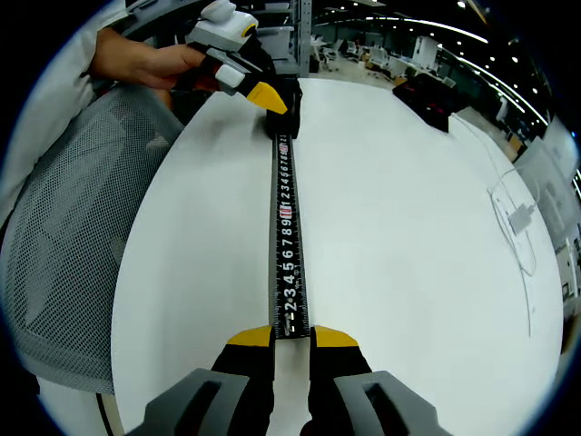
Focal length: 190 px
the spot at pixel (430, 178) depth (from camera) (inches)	8.6
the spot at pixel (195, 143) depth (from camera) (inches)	9.7
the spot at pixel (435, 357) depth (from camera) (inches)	4.3
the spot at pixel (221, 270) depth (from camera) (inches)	5.9
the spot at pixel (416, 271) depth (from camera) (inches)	6.0
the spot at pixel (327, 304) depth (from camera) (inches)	5.5
